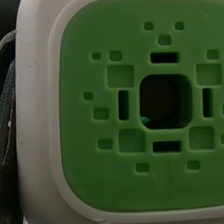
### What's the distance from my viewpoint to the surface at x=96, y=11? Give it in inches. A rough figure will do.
4 inches.

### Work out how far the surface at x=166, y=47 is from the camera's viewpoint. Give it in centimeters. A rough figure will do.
9 centimeters.

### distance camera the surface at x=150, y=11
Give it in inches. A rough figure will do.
4 inches.

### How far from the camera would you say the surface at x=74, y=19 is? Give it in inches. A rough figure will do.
4 inches.

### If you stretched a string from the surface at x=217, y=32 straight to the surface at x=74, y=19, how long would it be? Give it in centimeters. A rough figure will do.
3 centimeters.

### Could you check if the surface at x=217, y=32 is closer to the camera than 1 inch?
No.

